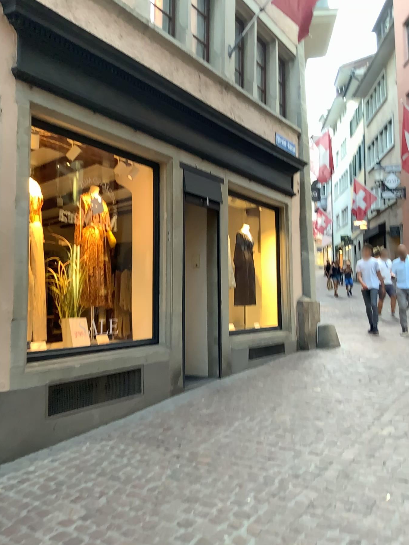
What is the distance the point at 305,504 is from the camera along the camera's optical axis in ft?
8.82

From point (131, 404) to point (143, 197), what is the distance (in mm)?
2026

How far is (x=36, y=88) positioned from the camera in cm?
385

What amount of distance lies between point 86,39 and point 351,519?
12.9 feet

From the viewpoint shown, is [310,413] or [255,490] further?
[310,413]

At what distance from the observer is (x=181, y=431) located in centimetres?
402

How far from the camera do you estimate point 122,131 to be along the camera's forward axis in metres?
4.52

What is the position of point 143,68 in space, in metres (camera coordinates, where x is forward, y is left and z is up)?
(4.66, 0.59, 1.97)

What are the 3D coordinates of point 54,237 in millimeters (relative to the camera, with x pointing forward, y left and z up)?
(4715, 1464, 339)

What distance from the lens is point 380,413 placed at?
4329 mm

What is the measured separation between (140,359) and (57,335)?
83 centimetres

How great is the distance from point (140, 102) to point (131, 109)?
0.16 meters

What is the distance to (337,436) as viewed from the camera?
3809 millimetres

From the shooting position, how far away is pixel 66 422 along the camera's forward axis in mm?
3925

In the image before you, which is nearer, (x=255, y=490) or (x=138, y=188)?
(x=255, y=490)

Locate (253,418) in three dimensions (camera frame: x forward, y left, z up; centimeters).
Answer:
(434, -44, -131)

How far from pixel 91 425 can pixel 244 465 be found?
4.99ft

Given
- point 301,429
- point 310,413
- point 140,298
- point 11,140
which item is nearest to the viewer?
point 11,140

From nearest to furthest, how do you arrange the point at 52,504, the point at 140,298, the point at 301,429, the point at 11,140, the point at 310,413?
the point at 52,504, the point at 11,140, the point at 301,429, the point at 310,413, the point at 140,298

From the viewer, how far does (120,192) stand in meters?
4.79

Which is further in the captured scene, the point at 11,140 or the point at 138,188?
the point at 138,188

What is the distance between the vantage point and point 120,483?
3026 mm

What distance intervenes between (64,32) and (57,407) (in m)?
2.99
